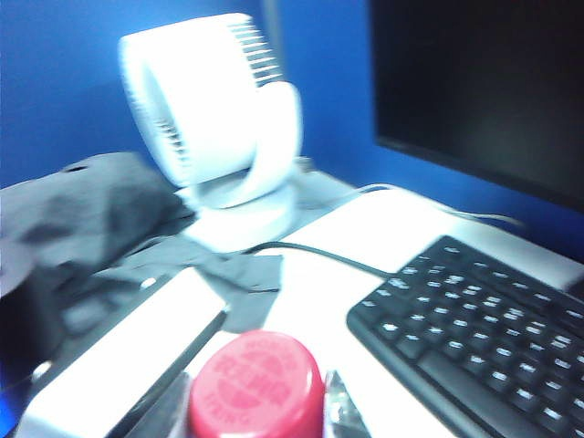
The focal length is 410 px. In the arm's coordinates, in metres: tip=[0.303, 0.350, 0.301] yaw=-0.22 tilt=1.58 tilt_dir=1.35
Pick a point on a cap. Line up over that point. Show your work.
Cap: pixel (257, 395)
Spot straight below the gripper: (258, 379)
Offset right in the picture ≈ 0.002 m
Offset up in the picture ≈ -0.009 m
Picture right, in the arm's axes = (cos(yaw), sin(yaw)) = (cos(-0.22), sin(-0.22)) = (0.976, -0.218)
Picture up, in the arm's axes = (-sin(yaw), cos(yaw)) = (0.218, 0.976)
Move = offset right × picture right + offset up × picture up = 0.002 × (0.976, -0.218) + (-0.009) × (0.218, 0.976) = (0.000, -0.009) m
Goal = tip + move = (0.303, 0.350) + (0.000, -0.009) = (0.303, 0.341) m
Distance to move = √(0.000² + (-0.009)²) = 0.009 m
Lined up before the move (within 0.02 m)? 0.009 < 0.02, so yes
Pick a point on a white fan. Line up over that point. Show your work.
White fan: pixel (220, 119)
Spot straight below the gripper: (258, 379)
Offset right in the picture ≈ -0.092 m
Offset up in the picture ≈ 0.392 m
Picture right, in the arm's axes = (cos(yaw), sin(yaw)) = (cos(-0.22), sin(-0.22)) = (0.976, -0.218)
Picture up, in the arm's axes = (-sin(yaw), cos(yaw)) = (0.218, 0.976)
Move = offset right × picture right + offset up × picture up = -0.092 × (0.976, -0.218) + 0.392 × (0.218, 0.976) = (-0.004, 0.403) m
Goal = tip + move = (0.303, 0.350) + (-0.004, 0.403) = (0.299, 0.753) m
Distance to move = √((-0.004)² + 0.403²) = 0.403 m
Lined up before the move (within 0.02 m)? 0.403 ≥ 0.02, so no
